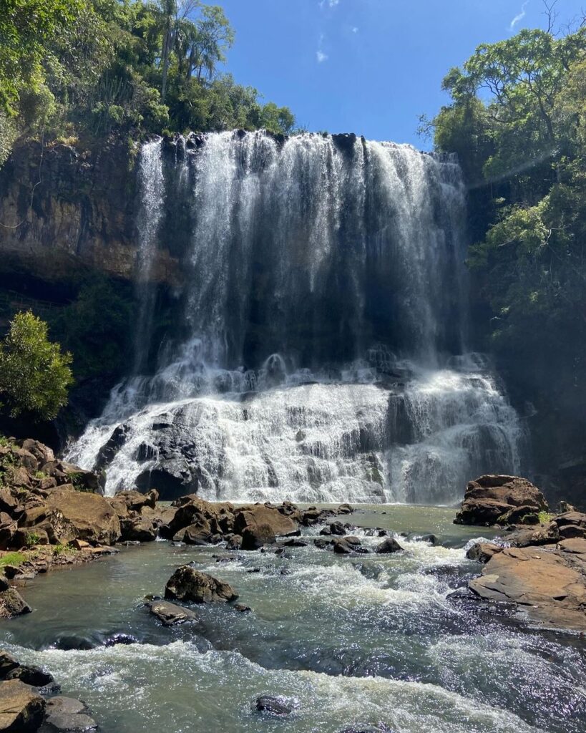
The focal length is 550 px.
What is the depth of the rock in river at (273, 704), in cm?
537.1
